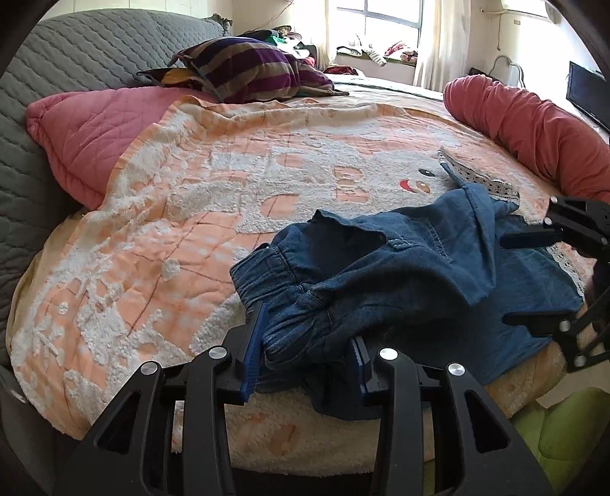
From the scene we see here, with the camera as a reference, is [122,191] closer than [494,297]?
No

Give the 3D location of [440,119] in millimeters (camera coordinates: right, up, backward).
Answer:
(484, 465, -623)

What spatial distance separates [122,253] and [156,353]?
0.14m

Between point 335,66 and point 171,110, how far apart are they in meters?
2.36

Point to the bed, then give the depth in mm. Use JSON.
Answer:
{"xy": [191, 213], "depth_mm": 275}

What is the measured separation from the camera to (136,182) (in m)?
0.29

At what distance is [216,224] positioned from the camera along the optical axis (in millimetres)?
259

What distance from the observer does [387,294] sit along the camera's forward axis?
10.3 cm

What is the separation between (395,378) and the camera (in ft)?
0.21

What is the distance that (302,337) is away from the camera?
103 millimetres

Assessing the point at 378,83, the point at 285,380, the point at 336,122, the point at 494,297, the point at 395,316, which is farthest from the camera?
the point at 378,83

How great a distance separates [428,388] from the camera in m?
0.06

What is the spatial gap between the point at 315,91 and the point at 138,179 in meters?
0.68

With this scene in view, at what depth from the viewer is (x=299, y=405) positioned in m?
0.13

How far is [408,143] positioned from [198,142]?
456 mm

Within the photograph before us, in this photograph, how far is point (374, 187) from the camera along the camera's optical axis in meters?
0.32

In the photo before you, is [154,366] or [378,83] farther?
[378,83]

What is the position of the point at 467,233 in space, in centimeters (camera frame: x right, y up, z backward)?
(15.8, 1.8, -18.5)
